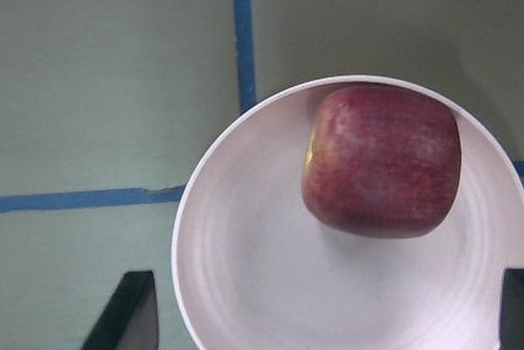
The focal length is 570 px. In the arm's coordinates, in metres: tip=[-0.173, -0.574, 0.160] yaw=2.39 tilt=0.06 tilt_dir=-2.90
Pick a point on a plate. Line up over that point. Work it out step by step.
Plate: at (338, 327)
Spot straight below the gripper: (308, 192)
Offset right in the picture ≈ 0.019 m
Offset up in the picture ≈ -0.098 m
Picture right, in the arm's axes = (cos(yaw), sin(yaw)) = (cos(2.39), sin(2.39)) = (-0.731, 0.683)
Picture up, in the arm's axes = (-sin(yaw), cos(yaw)) = (-0.683, -0.731)
Move = offset right × picture right + offset up × picture up = 0.019 × (-0.731, 0.683) + (-0.098) × (-0.683, -0.731) = (0.053, 0.085) m
Goal = tip + move = (-0.173, -0.574) + (0.053, 0.085) = (-0.120, -0.489) m
Length of the move = √(0.053² + 0.085²) = 0.100 m
Lined up before moving (within 0.02 m)? 0.100 ≥ 0.02, so no
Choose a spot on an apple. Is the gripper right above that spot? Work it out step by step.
Apple: at (383, 154)
Spot straight below the gripper: (308, 192)
Offset right in the picture ≈ 0.032 m
Offset up in the picture ≈ 0.019 m
Picture right, in the arm's axes = (cos(yaw), sin(yaw)) = (cos(2.39), sin(2.39)) = (-0.731, 0.683)
Picture up, in the arm's axes = (-sin(yaw), cos(yaw)) = (-0.683, -0.731)
Move = offset right × picture right + offset up × picture up = 0.032 × (-0.731, 0.683) + 0.019 × (-0.683, -0.731) = (-0.036, 0.008) m
Goal = tip + move = (-0.173, -0.574) + (-0.036, 0.008) = (-0.209, -0.566) m
Length of the move = √((-0.036)² + 0.008²) = 0.037 m
Lined up (within 0.02 m)? 0.037 ≥ 0.02, so no
